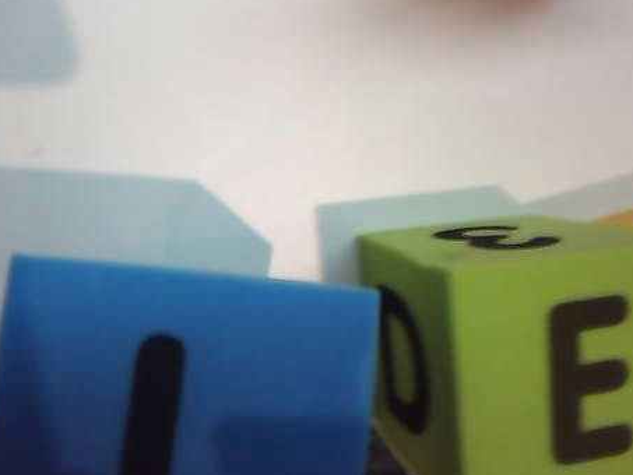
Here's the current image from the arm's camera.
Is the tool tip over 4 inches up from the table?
no
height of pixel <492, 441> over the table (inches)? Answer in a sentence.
Relative to the table, the height of pixel <492, 441> is 2.1 inches.
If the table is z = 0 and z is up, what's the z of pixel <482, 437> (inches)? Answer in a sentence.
Relative to the table, the height of pixel <482, 437> is 2.1 inches.
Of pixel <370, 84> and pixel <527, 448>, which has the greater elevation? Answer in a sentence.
Of pixel <370, 84> and pixel <527, 448>, pixel <527, 448> is higher.
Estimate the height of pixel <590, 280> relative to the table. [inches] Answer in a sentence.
Measured up from the table, pixel <590, 280> is at 2.1 inches.
